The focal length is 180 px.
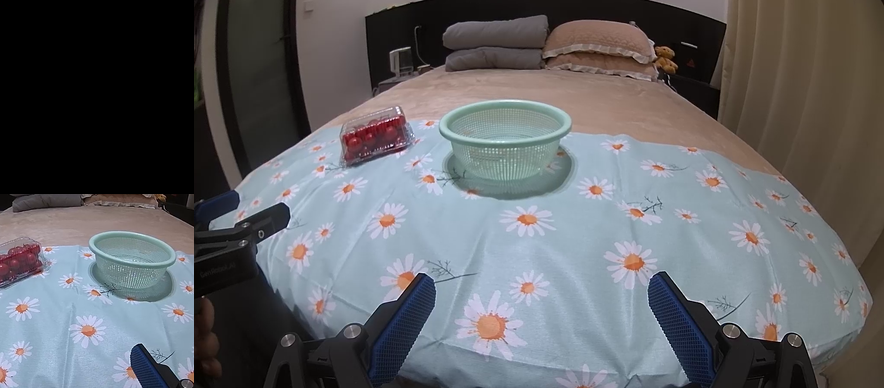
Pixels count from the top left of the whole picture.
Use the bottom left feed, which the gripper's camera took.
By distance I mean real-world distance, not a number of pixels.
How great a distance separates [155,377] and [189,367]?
0.222 metres

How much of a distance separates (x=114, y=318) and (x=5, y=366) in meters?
0.197

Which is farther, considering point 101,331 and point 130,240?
point 130,240

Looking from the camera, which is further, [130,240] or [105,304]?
[130,240]

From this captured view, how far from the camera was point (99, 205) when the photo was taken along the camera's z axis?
146.4cm

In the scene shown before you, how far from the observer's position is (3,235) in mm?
748

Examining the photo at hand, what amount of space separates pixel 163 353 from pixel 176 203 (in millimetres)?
2099

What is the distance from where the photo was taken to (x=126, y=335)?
28.8cm

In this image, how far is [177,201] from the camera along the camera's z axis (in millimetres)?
1817

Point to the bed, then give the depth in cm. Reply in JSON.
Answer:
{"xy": [86, 226], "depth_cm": 79.5}

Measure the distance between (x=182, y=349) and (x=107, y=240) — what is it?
1.094 feet

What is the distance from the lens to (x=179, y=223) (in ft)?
3.399

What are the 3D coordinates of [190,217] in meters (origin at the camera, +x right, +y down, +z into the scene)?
(1.057, -0.781, 1.685)

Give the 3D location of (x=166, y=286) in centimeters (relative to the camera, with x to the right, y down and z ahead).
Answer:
(17.1, -1.1, 42.2)

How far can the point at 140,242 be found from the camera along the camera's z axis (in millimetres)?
497

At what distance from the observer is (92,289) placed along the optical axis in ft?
1.250

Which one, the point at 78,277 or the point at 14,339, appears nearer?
the point at 14,339

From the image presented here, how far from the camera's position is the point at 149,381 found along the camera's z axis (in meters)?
0.085
